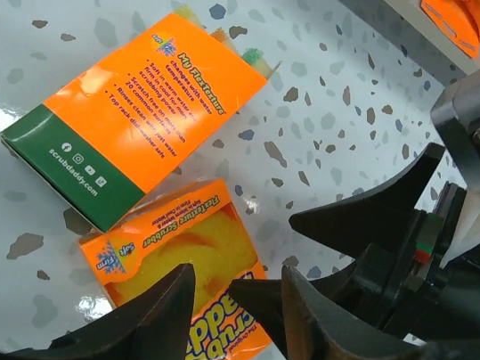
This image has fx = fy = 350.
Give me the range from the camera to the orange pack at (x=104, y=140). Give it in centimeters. 17.5cm
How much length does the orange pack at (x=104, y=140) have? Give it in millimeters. 120mm
